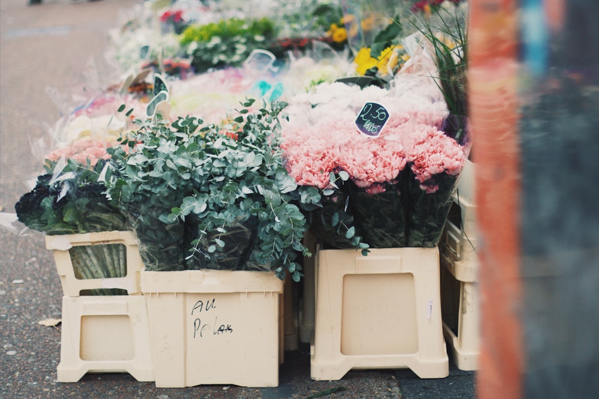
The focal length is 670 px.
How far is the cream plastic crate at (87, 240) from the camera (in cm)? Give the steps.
Edge pixels: (55, 265), (143, 263)
Actual size ≈ 34.4 cm
Apparent size = √((143 - 55)² + (265 - 263)²) = 88 px
Depth = focal length × actual size / apparent size = 670 × 34.4 / 88 = 261.9 cm
